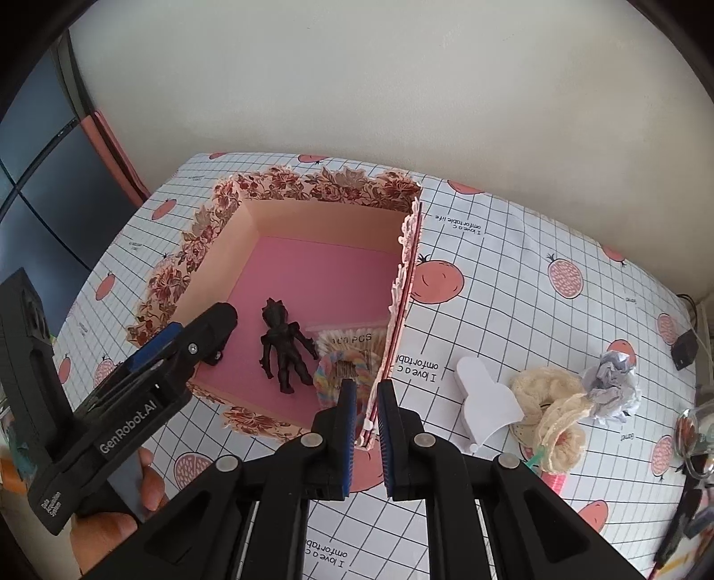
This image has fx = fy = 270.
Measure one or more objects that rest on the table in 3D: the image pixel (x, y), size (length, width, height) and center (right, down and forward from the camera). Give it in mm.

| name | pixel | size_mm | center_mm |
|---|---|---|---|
| white plastic scoop | [488, 406] | [82, 57, 26] | [116, 102, 228] |

